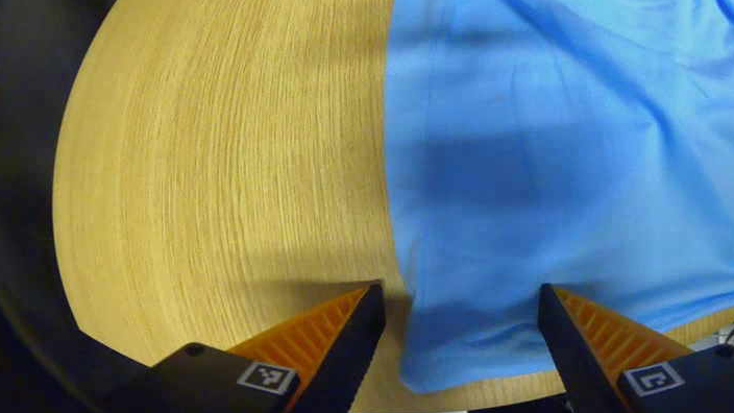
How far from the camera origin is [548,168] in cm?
13.7

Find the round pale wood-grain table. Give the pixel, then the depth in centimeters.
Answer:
(212,117), 19.8 centimeters

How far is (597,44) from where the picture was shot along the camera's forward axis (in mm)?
128

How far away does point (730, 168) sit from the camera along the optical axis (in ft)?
0.330

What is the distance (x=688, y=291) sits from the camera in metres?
0.109

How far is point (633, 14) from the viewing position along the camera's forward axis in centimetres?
12.4

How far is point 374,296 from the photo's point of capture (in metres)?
0.152

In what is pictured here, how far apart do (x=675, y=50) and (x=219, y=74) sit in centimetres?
30.5

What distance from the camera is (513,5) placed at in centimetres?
14.7

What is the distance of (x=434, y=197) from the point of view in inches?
5.95

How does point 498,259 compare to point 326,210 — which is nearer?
point 498,259

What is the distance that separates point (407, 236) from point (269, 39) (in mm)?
171

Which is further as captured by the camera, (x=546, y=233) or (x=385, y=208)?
(x=385, y=208)

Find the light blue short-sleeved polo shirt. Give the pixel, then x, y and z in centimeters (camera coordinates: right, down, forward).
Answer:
(587,117), at (10.8, -4.8, 13.3)

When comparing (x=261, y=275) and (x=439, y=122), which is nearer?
(x=439, y=122)

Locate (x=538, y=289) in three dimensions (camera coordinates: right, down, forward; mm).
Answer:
(76, 47, 137)

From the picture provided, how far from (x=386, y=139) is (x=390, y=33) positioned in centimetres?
7.4

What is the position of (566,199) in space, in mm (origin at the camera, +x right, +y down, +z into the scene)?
(91, -1, 134)

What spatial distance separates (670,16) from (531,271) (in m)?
0.216
